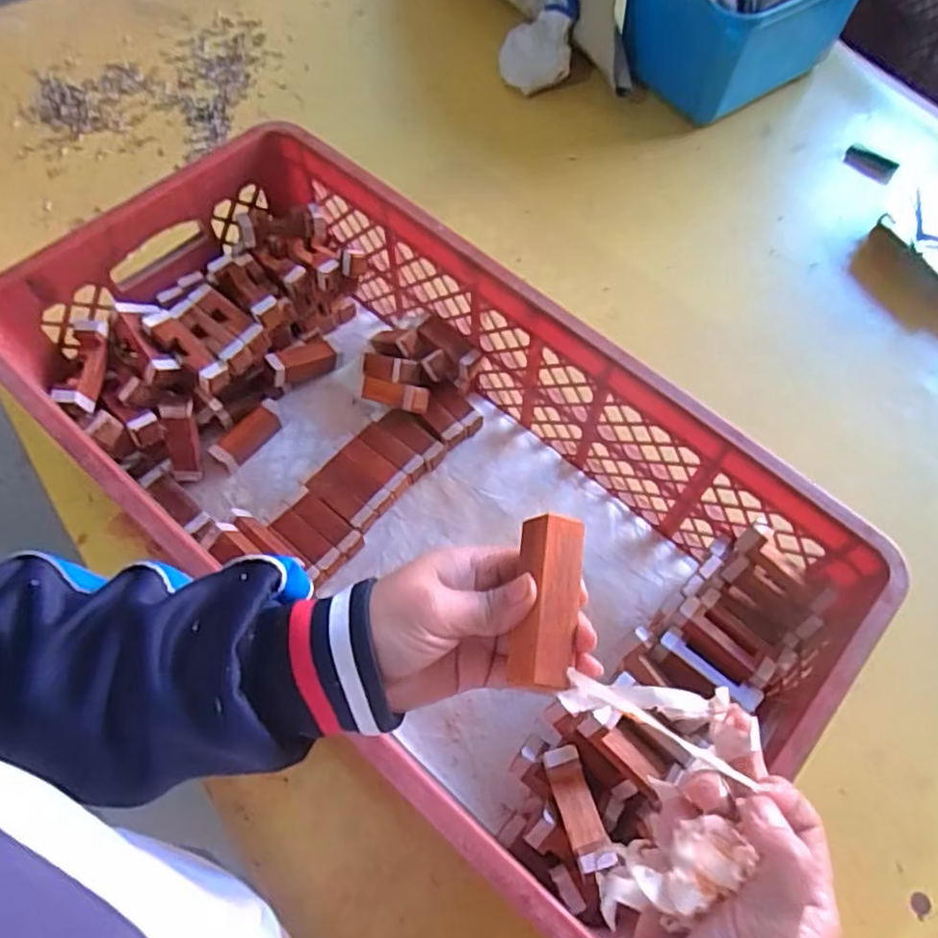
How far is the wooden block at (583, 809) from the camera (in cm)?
41.8
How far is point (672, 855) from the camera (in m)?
0.240
